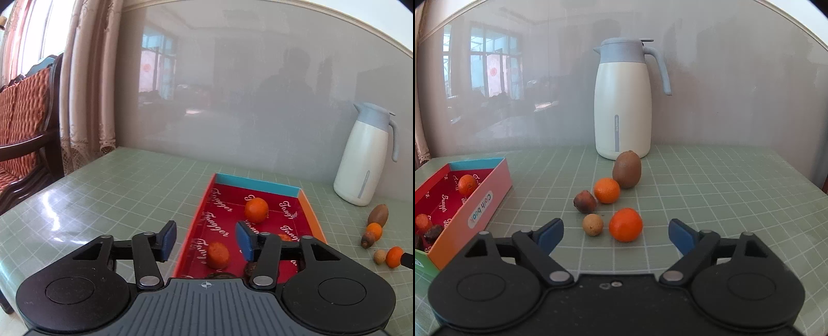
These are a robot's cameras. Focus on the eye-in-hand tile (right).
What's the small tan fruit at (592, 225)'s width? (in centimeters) 2.6cm.
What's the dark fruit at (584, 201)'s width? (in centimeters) 3.3cm.
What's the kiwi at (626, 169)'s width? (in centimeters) 4.5cm.
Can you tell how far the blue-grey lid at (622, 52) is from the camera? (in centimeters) 32.2cm.
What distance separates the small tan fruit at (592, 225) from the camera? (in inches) 8.6in.
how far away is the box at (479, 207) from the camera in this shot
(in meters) 0.215m.
